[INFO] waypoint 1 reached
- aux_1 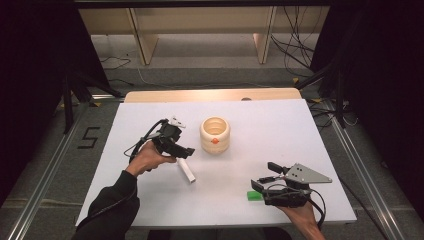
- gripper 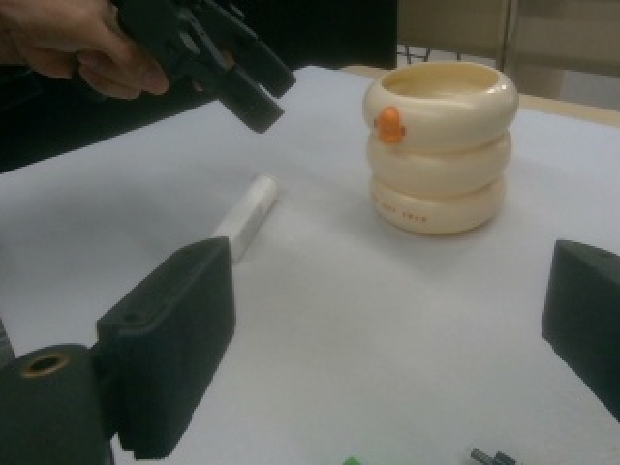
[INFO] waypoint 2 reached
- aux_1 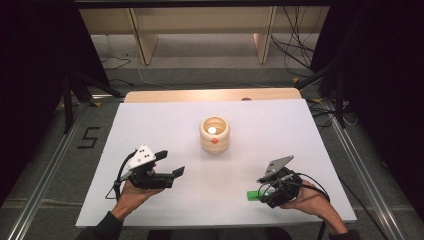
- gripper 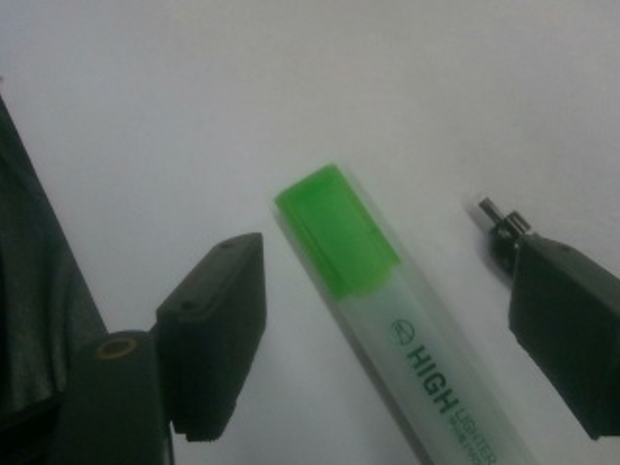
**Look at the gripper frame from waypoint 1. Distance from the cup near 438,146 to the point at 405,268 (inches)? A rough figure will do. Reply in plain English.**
The cup near 438,146 lies at a distance from the point at 405,268 of about 3 inches.

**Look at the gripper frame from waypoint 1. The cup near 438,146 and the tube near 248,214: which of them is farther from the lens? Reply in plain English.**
Of the two, the cup near 438,146 and the tube near 248,214, the farther is the tube.

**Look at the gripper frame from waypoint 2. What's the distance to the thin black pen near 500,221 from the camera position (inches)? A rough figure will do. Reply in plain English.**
Measured from the camera, the thin black pen near 500,221 is 5 inches away.

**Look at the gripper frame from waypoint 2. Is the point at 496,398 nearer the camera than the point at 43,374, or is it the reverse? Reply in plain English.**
Comparing how far the point at 496,398 and the point at 43,374 are from the camera, the nearer is the point at 496,398.

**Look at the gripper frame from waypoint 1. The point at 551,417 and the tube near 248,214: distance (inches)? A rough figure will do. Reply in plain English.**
A straight line from the point at 551,417 to the tube near 248,214 would be 9 inches long.

